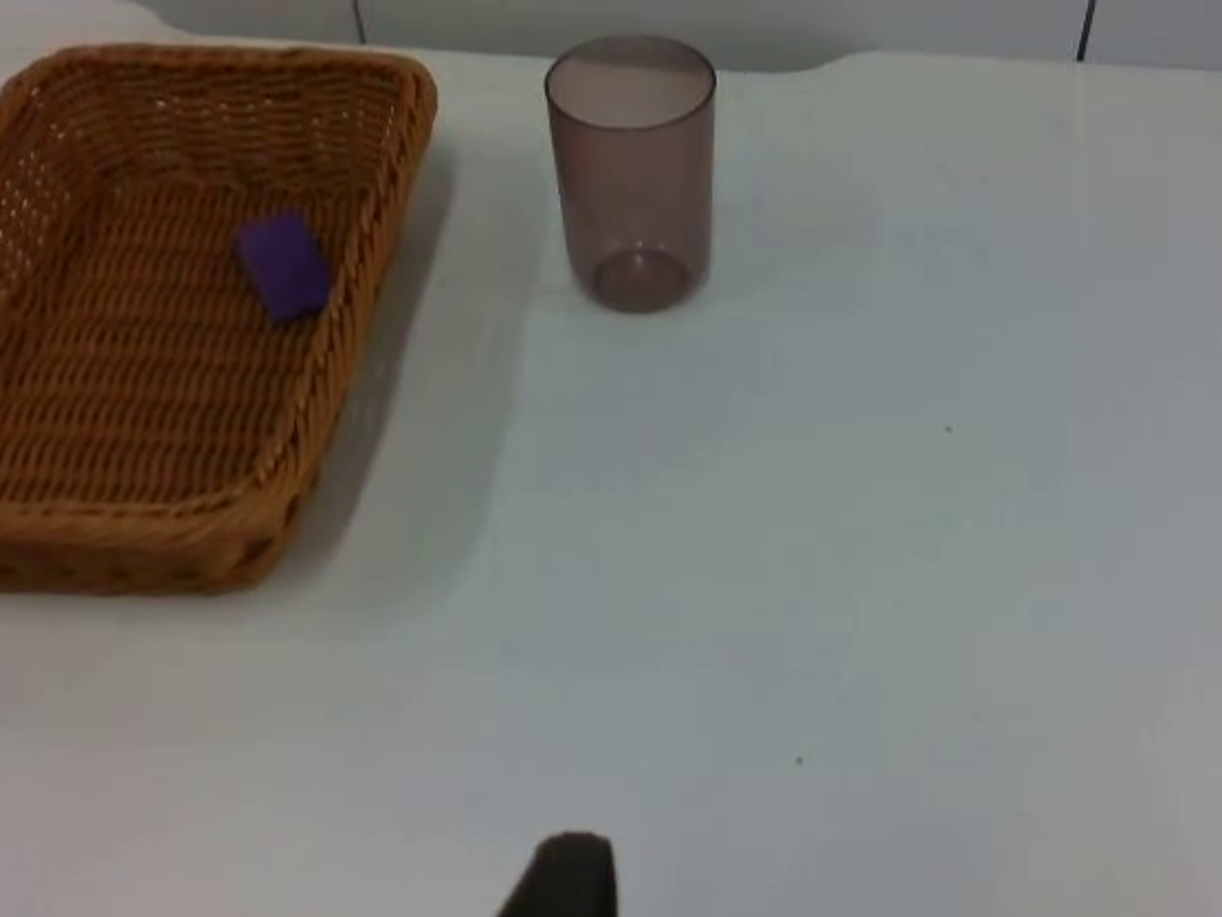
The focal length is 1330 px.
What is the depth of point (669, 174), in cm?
53.7
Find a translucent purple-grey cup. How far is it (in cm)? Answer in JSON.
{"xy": [629, 174], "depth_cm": 53.1}
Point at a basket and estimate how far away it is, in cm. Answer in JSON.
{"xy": [128, 539], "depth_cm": 45.6}
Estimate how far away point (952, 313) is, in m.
0.592
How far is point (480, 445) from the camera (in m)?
0.545
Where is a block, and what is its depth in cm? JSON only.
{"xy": [284, 264], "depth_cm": 57.3}
